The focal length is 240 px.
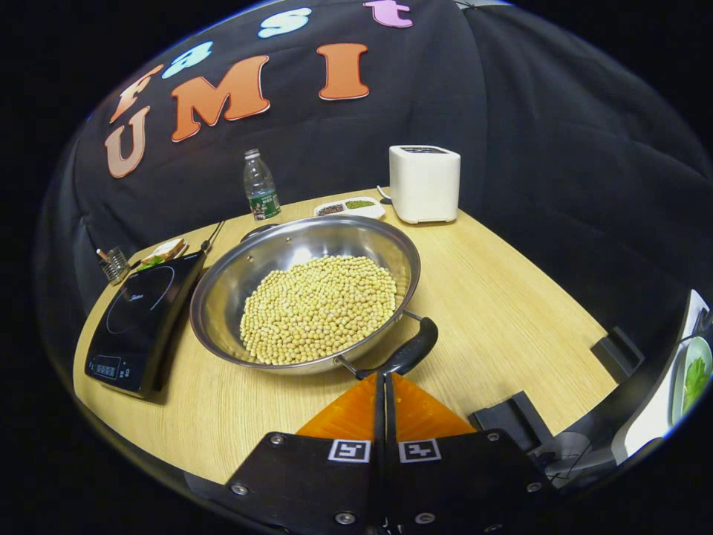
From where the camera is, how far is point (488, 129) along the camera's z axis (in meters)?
0.715

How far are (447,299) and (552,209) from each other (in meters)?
0.702

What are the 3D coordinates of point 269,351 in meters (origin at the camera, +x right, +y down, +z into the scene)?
(-0.093, 0.098, 0.224)

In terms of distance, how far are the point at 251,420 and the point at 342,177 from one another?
2.656 feet

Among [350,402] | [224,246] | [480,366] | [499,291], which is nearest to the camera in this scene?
[350,402]

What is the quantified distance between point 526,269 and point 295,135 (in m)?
0.770

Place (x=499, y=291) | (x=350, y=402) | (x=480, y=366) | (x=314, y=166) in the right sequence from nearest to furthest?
(x=350, y=402) < (x=480, y=366) < (x=499, y=291) < (x=314, y=166)

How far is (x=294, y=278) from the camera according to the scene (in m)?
0.324

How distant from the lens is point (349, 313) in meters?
0.257

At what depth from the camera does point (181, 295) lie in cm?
28.6

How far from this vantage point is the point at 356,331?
0.233 m

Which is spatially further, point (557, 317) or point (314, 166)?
point (314, 166)

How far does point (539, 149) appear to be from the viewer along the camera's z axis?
544 mm

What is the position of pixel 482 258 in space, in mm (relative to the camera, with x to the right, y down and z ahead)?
(202, -17, 345)

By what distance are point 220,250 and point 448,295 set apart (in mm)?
504

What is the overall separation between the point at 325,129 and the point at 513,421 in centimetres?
88.7

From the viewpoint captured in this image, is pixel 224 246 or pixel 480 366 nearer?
pixel 480 366

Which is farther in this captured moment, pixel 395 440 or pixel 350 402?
pixel 350 402

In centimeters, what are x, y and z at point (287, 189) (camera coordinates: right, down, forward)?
(-24.7, -30.5, 76.7)

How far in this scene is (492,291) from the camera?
10.92 inches

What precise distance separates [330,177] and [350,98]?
13.31 inches

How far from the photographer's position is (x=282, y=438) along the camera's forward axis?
63 millimetres

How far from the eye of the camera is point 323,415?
0.090 metres
